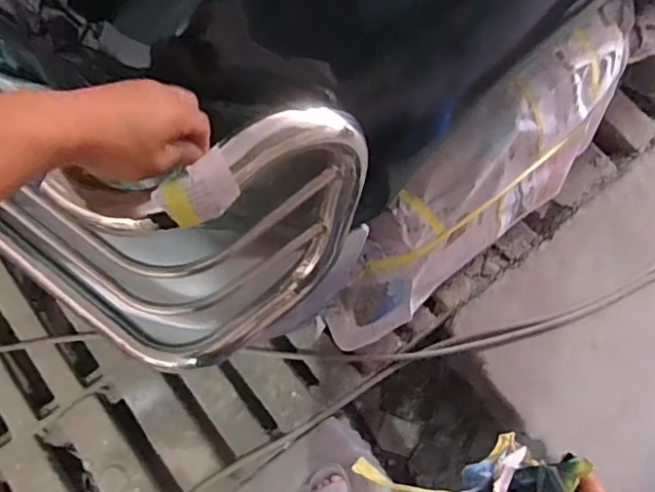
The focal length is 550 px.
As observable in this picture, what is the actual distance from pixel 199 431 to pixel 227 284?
96.1 centimetres

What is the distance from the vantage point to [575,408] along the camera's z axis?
145.4cm

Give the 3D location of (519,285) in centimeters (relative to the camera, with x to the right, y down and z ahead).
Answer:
(55.1, 11.8, 153.9)

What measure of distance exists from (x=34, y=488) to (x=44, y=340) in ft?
1.303

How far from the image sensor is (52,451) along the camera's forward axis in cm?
147.5

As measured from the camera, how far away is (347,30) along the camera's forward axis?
0.599m

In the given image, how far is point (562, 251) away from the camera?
1570mm

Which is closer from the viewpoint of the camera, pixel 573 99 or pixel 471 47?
pixel 471 47

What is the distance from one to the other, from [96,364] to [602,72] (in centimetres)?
140.7

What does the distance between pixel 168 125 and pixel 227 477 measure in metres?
1.187

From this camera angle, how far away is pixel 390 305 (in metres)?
1.080

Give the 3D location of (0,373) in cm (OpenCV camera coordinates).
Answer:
(-89.9, 36.3, 158.8)

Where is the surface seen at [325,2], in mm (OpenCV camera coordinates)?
(1, -231, 572)

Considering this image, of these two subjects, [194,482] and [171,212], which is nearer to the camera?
[171,212]

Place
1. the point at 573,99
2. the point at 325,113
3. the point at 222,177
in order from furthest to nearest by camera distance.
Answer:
the point at 573,99 → the point at 325,113 → the point at 222,177

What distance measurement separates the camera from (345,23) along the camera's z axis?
0.593 meters

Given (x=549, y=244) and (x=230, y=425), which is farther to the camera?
(x=549, y=244)

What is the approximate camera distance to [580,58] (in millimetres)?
862

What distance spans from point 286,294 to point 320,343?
0.847m

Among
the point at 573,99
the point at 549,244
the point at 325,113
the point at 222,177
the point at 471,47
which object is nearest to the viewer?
the point at 222,177

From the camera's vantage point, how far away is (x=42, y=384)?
1.556 meters

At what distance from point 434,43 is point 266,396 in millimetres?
1051

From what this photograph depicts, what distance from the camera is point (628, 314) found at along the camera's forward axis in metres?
1.487
